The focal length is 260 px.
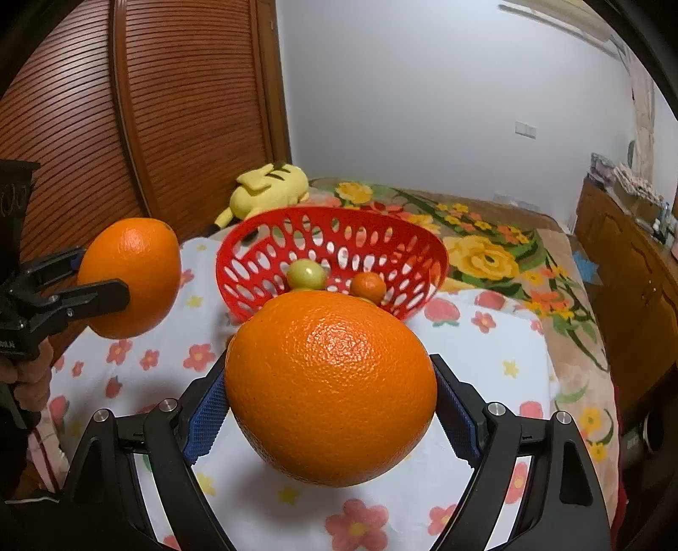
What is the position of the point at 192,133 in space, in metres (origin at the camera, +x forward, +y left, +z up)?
(0.768, 0.528, 0.556)

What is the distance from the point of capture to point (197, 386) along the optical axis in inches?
3.17

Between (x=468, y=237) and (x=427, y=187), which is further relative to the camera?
(x=427, y=187)

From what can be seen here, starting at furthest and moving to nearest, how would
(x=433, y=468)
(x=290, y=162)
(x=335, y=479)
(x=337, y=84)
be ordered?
(x=290, y=162) > (x=337, y=84) > (x=433, y=468) > (x=335, y=479)

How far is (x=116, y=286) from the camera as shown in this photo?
108 millimetres

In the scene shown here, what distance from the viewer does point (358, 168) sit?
2.079 metres

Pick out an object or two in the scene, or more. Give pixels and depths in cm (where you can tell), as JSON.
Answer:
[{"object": "slatted wooden door", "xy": [127, 127]}, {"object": "red perforated basket", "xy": [262, 262]}, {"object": "small orange", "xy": [368, 286], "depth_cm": 31.6}, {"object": "green fruit", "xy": [306, 275], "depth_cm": 32.6}, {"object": "flowered bedspread", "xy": [487, 254], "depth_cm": 85.9}]

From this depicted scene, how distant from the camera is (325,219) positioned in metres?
0.368

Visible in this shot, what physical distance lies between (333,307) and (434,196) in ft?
4.380

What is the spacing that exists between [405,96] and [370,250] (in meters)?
1.824

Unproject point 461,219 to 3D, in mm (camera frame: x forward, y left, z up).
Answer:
(1067, -592, 282)

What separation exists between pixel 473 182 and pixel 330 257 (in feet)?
6.194

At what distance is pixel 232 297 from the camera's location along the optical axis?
248 millimetres

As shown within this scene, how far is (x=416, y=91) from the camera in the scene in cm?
146.1

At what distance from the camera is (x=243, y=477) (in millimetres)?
178

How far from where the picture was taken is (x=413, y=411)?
0.247 ft

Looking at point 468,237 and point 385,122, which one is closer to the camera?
point 468,237

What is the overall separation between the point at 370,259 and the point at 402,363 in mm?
297
